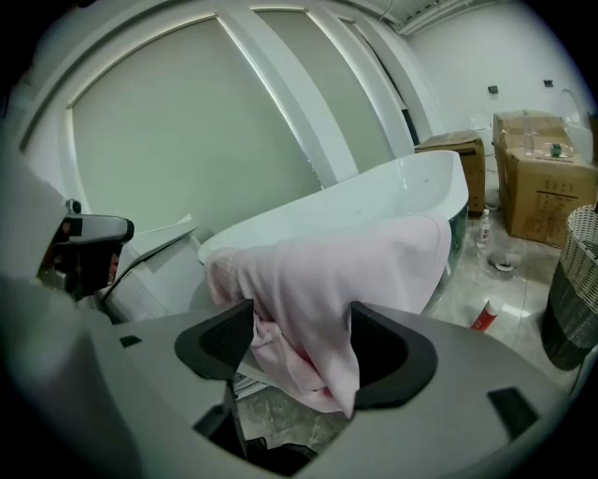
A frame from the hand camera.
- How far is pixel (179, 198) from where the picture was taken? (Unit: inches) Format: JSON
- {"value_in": 26.3}
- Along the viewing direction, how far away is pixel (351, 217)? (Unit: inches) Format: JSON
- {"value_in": 32.0}
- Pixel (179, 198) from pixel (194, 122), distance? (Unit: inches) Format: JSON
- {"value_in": 19.0}
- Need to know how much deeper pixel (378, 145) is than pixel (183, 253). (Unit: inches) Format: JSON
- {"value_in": 25.3}
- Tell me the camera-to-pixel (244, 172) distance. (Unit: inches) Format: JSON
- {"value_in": 30.8}
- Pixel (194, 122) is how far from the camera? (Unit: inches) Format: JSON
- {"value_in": 23.3}
